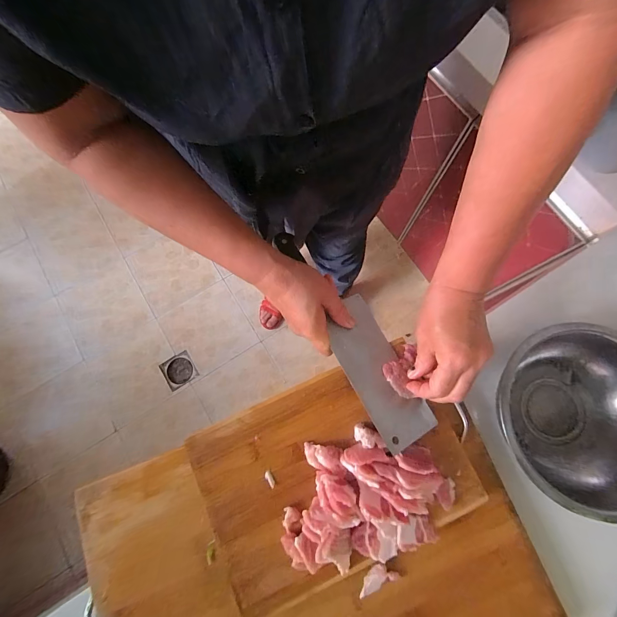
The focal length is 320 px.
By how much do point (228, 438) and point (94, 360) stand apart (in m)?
0.987

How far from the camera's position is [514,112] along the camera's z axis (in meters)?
0.248

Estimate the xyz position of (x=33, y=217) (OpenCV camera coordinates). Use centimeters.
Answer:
(-109.9, -36.4, 127.7)

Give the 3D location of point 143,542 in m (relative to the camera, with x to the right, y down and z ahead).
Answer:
(-0.180, 0.256, 0.350)

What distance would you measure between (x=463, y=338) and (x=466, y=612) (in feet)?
0.921

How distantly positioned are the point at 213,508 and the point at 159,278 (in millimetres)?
1059

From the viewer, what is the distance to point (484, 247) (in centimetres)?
29.2

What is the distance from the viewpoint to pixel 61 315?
1.117m

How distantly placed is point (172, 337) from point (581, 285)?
115.9 cm

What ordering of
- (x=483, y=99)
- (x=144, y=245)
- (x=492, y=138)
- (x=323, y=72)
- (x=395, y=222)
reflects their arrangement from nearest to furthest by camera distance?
(x=323, y=72) → (x=492, y=138) → (x=483, y=99) → (x=395, y=222) → (x=144, y=245)

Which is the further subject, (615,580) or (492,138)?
(615,580)

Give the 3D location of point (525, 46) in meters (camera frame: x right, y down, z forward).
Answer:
(0.156, -0.189, 0.230)

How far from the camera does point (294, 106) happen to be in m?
0.230

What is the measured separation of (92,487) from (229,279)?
919mm

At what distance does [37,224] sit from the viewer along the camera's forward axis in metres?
1.288

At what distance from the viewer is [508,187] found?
0.878 ft

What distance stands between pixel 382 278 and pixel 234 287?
0.580m

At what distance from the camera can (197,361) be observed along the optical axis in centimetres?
115.9

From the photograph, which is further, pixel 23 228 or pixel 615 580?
pixel 23 228

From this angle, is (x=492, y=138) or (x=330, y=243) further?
(x=330, y=243)

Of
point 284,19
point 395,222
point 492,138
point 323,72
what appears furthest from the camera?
point 395,222

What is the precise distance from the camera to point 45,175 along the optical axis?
1.299 m

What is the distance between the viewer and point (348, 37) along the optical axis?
0.192 m
